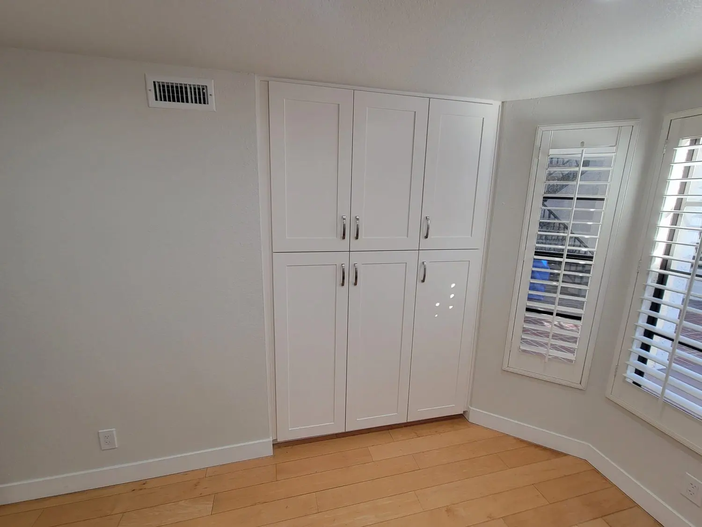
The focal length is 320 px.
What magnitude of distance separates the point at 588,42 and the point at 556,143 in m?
0.71

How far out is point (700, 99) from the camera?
1418mm

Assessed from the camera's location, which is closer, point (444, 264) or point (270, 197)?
point (270, 197)

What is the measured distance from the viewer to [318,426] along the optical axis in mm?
2047

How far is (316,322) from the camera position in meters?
1.91

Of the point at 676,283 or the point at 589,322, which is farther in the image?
the point at 589,322

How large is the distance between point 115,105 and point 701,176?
2.68 meters

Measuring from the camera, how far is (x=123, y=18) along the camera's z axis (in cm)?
109

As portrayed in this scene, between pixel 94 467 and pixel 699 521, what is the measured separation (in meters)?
2.98

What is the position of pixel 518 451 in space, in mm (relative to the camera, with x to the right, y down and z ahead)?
(1076, 1207, 2027)

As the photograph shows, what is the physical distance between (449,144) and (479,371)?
154 cm

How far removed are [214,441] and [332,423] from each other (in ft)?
2.37

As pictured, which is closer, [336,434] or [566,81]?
[566,81]

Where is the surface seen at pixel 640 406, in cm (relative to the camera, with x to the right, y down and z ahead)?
(151, 75, 165)

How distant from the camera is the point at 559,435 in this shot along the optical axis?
202 centimetres

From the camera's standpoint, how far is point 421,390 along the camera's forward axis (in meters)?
2.18

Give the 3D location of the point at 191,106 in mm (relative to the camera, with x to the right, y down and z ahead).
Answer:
(-772, -762, 1526)

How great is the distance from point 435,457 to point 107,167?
7.91 feet

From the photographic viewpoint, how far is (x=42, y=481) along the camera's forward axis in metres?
1.64

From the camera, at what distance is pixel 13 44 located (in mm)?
1288

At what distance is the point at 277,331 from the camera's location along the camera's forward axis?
1.85 m
